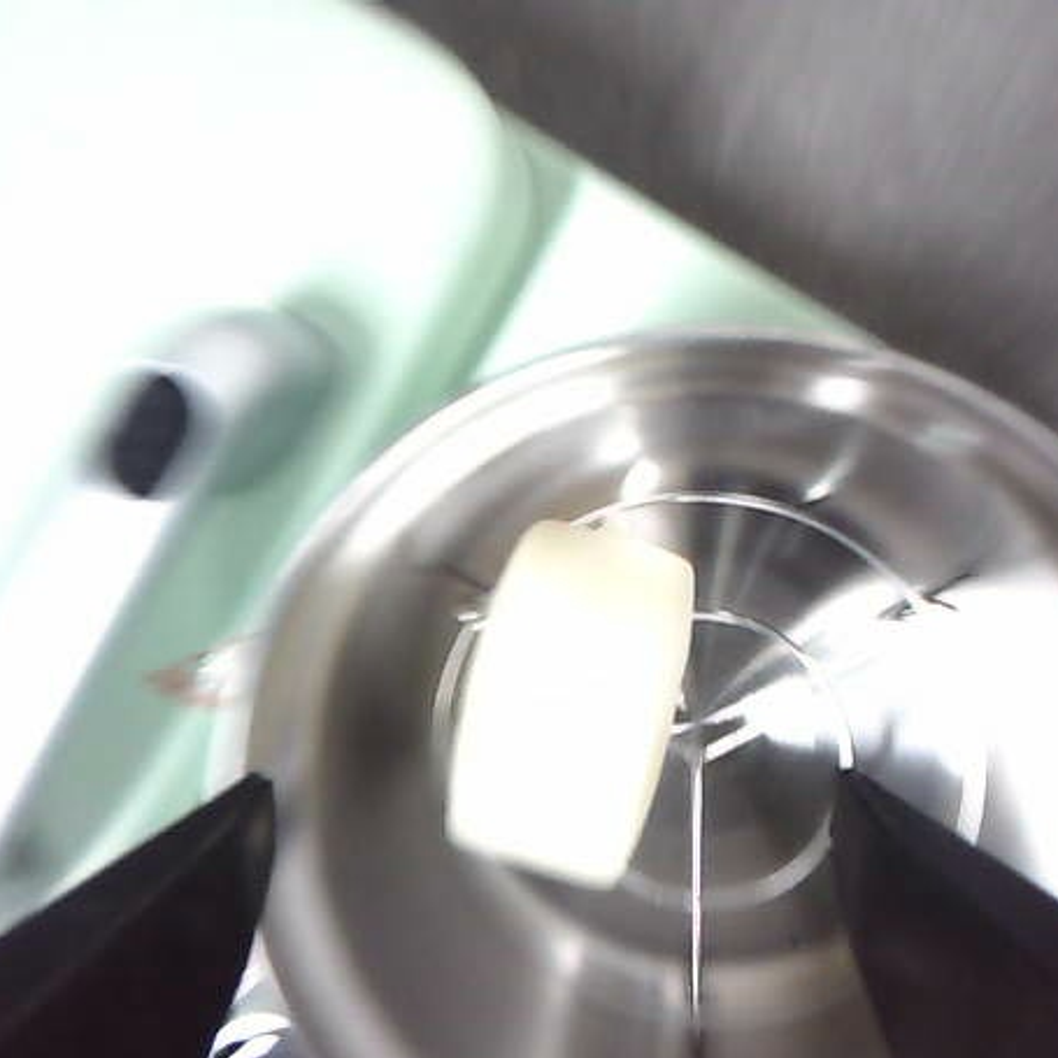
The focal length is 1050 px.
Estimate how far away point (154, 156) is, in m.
0.214
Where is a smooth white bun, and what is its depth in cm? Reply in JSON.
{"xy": [568, 701], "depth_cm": 17.6}
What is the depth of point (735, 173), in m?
0.291
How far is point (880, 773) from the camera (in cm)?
18.8
